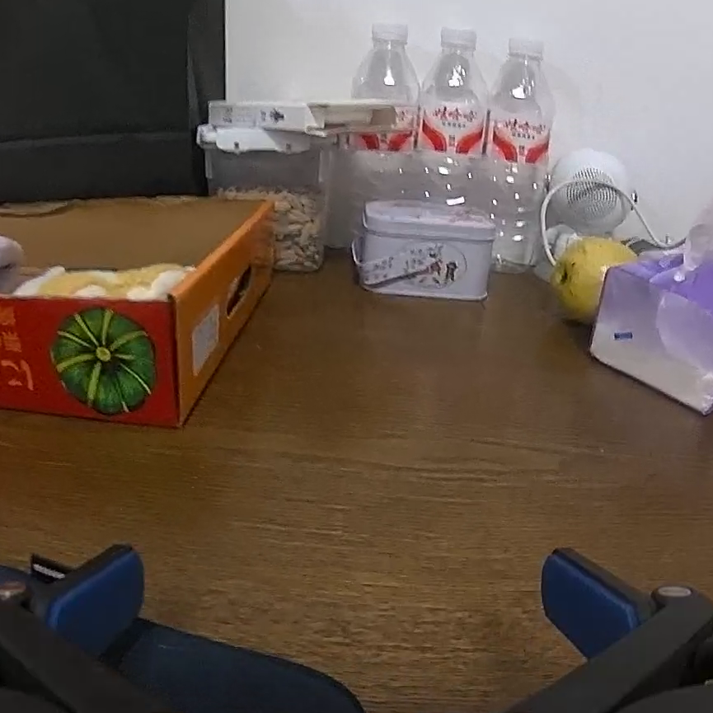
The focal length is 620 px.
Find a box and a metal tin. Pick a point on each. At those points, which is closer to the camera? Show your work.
Box: at (11, 356), depth ≈ 28.8 cm
Metal tin: at (427, 257), depth ≈ 47.3 cm
Comparison: 28.8 < 47.3
Closer to the camera: box
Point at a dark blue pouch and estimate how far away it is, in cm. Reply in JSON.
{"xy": [228, 669], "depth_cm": 15.5}
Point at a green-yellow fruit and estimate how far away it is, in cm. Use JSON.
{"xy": [581, 279], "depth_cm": 42.7}
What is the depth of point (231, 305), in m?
0.368
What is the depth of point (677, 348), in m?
0.351
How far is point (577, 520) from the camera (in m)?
0.259
